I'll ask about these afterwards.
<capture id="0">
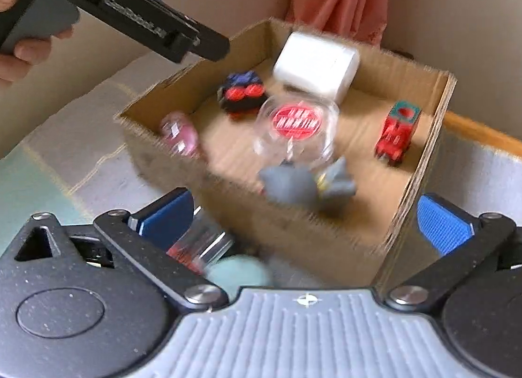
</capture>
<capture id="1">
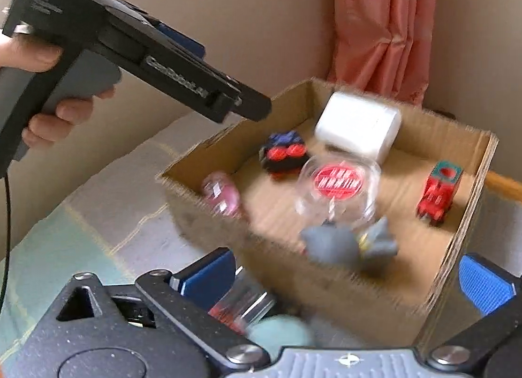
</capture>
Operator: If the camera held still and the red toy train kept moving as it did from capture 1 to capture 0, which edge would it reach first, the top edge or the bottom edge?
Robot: the top edge
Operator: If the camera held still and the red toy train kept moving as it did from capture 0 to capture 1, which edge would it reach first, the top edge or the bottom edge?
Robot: the bottom edge
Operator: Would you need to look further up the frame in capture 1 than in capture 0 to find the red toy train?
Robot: no
